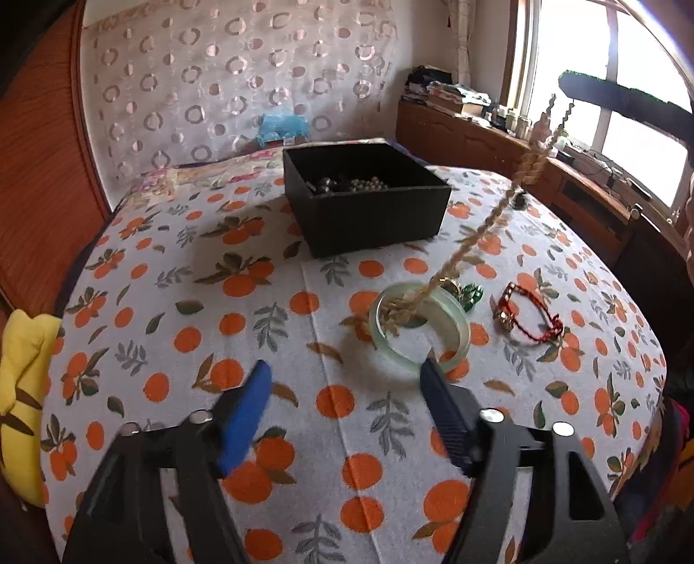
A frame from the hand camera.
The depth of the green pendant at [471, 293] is 0.19 meters.
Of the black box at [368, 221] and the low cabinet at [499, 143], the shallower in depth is the black box.
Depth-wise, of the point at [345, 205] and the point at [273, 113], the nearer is the point at [345, 205].
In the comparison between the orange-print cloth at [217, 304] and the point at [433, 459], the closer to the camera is the point at [433, 459].
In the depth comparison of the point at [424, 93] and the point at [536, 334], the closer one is the point at [536, 334].
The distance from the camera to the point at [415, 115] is 1.69 meters.
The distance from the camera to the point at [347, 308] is 0.19 meters.
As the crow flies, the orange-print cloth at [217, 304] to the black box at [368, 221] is 0.13 meters.
